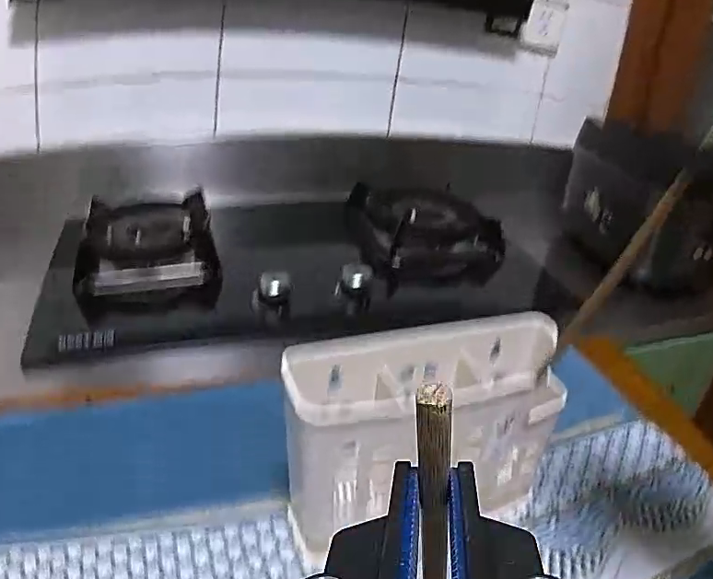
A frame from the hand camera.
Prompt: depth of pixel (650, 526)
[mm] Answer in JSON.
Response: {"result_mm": 397}

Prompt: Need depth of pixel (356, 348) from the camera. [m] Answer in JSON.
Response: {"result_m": 0.359}

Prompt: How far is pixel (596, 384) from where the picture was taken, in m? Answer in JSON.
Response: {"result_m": 0.577}

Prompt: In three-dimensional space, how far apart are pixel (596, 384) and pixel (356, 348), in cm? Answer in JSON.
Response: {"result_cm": 34.7}

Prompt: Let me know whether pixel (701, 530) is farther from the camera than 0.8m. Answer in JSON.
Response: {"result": false}

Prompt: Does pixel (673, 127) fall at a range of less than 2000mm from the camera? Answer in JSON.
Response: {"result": true}

